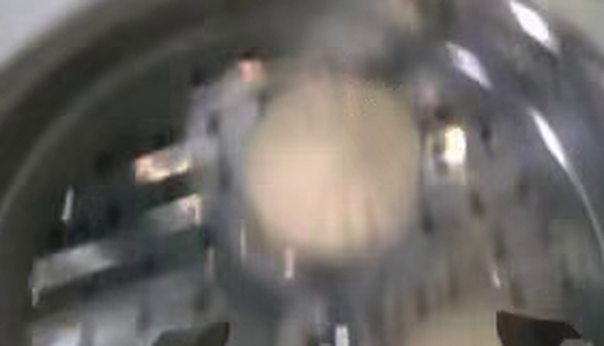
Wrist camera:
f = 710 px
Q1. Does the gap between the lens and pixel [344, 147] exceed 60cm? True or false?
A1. False

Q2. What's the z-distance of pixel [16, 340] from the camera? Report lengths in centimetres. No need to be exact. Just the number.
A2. 29

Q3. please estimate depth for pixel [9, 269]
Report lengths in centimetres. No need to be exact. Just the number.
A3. 30

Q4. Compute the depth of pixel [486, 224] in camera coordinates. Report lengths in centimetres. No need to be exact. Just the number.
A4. 31

